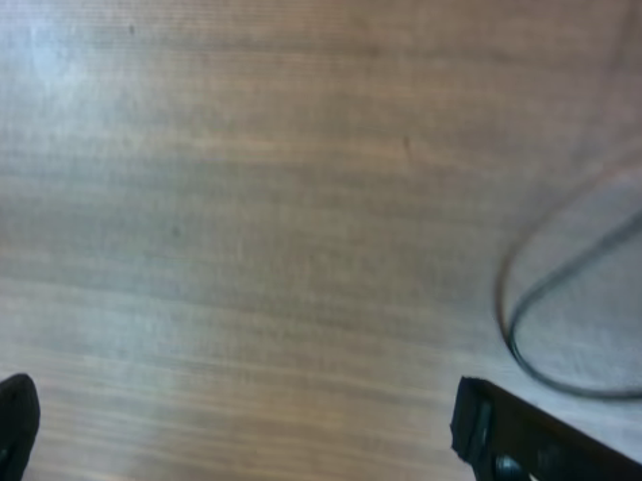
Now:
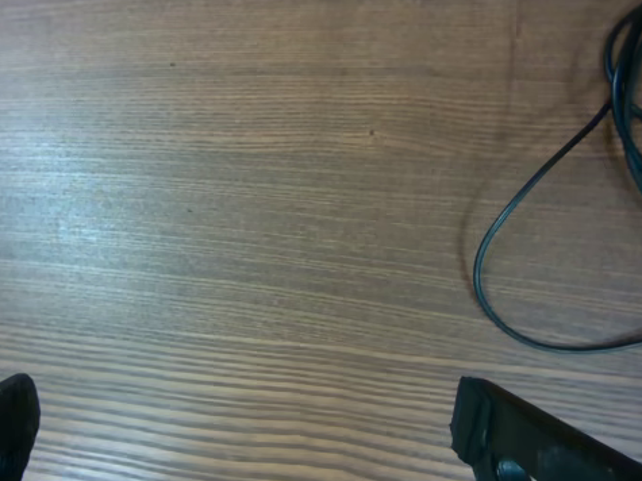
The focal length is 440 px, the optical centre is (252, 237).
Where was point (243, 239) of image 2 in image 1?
[242, 267]
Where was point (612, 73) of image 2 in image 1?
out of view
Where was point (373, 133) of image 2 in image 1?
[408, 142]
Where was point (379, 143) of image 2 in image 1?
[414, 158]
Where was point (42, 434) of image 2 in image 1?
[54, 434]
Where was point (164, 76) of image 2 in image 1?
[122, 47]
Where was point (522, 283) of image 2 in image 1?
[561, 330]
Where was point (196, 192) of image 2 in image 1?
[182, 209]
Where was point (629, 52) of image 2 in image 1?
out of view
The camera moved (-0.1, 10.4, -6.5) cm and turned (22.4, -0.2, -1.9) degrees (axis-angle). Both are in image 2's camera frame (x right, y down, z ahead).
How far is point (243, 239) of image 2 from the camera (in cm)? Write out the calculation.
Match in image 1: (242, 267)
Lens distortion: small
Without the rotation = (242, 267) rotated by (-22.4, 0.2, 1.9) degrees = (238, 454)
Disparity in y = 454 − 239 = 215 px
Pixels from centre = 454 − 237 = 217 px
Depth = (focal length × move down − pixels from centre × move ahead) ÷ disparity = (440 × 10.4 − 217 × (-6.5)) ÷ 215 = (4576 − (-1410.5)) ÷ 215 = 5986.5 ÷ 215 = 27.8 cm
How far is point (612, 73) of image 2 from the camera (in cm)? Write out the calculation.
Match in image 1: out of view, so can't triangulate
Depth ≈ 24.6 cm
